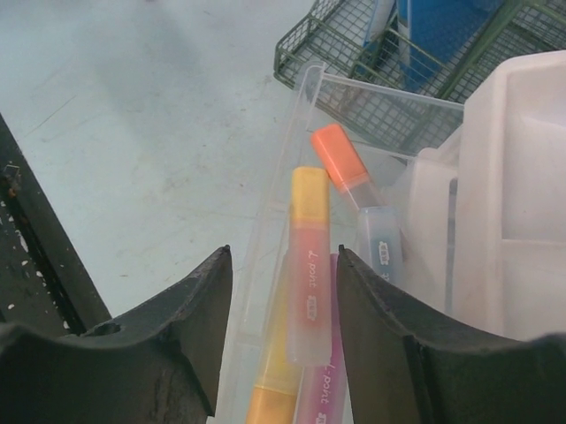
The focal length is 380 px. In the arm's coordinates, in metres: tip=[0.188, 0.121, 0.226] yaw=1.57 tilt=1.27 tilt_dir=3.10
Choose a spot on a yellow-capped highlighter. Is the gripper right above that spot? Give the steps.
Yellow-capped highlighter: pixel (309, 265)
Spot straight below the gripper: (256, 317)
Gap right in the picture ≈ 0.020 m
Gap up in the picture ≈ 0.010 m
Picture right, in the arm's axes = (cos(yaw), sin(yaw)) = (cos(1.57), sin(1.57)) = (0.001, 1.000)
Picture up, in the arm's axes = (-sin(yaw), cos(yaw)) = (-1.000, 0.001)
Move = gap right · picture right + gap up · picture up = 0.020 · (0.001, 1.000) + 0.010 · (-1.000, 0.001) = (-0.010, 0.020) m
Goal = tip + move = (0.188, 0.121) + (-0.010, 0.020) = (0.178, 0.141) m
Length of the move = √((-0.010)² + 0.020²) = 0.022 m
Lined up (within 0.02 m)? 0.022 ≥ 0.02, so no
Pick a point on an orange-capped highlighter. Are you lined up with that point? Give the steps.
Orange-capped highlighter: pixel (339, 159)
Spot straight below the gripper: (256, 317)
Gap right in the picture ≈ 0.042 m
Gap up in the picture ≈ 0.080 m
Picture right, in the arm's axes = (cos(yaw), sin(yaw)) = (cos(1.57), sin(1.57)) = (0.001, 1.000)
Picture up, in the arm's axes = (-sin(yaw), cos(yaw)) = (-1.000, 0.001)
Move = gap right · picture right + gap up · picture up = 0.042 · (0.001, 1.000) + 0.080 · (-1.000, 0.001) = (-0.080, 0.042) m
Goal = tip + move = (0.188, 0.121) + (-0.080, 0.042) = (0.108, 0.163) m
Length of the move = √((-0.080)² + 0.042²) = 0.090 m
Lined up (within 0.02 m)? 0.090 ≥ 0.02, so no
